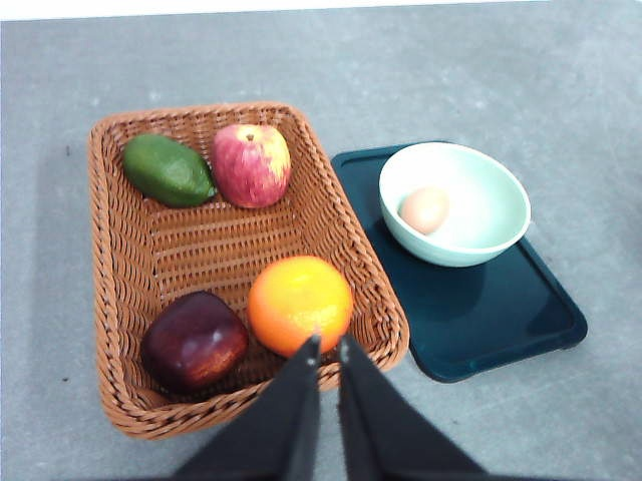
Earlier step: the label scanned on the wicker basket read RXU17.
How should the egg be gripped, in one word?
Gently
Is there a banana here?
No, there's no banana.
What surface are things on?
Things are resting on a plain grey surface.
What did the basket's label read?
The basket's label read RXU17.
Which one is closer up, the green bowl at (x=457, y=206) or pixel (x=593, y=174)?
green bowl at (x=457, y=206)
